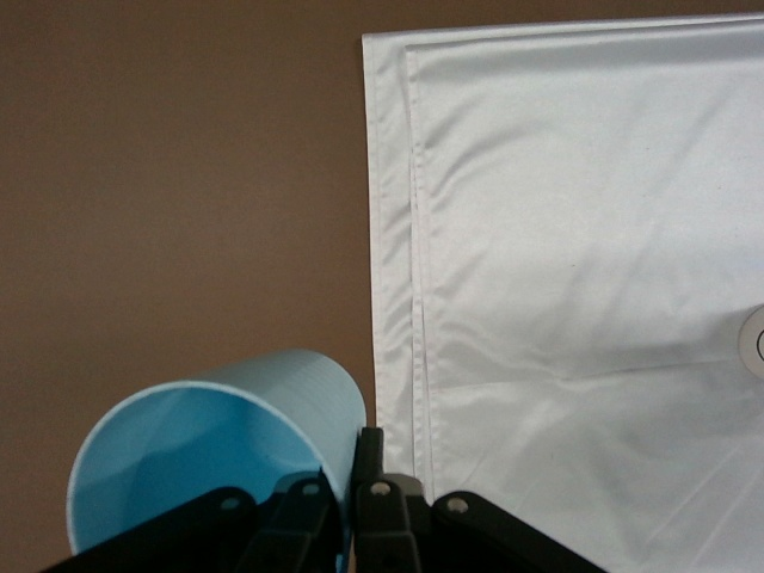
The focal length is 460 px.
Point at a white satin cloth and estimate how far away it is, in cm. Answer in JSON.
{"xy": [566, 172], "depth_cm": 48.1}
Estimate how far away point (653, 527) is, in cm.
52.1
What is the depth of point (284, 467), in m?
0.203
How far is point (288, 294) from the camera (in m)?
0.501
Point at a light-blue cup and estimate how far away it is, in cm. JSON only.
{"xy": [245, 424], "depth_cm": 20.4}
